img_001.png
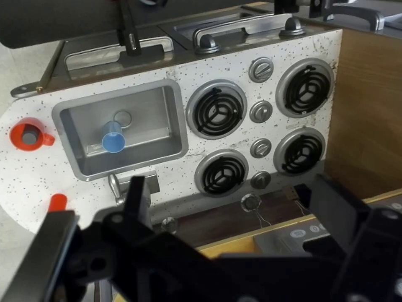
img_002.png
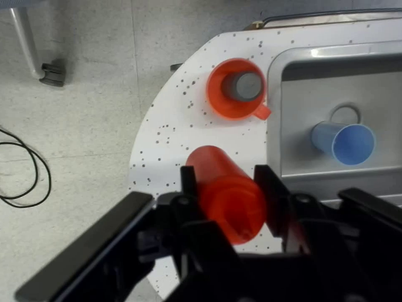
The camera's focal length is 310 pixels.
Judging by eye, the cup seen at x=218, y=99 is 11.6 in from the camera.
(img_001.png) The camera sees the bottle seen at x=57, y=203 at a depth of 24.6 in.
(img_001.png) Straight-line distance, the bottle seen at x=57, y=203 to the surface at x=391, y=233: 25.2 in.
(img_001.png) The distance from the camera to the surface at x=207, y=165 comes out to 27.5 in.
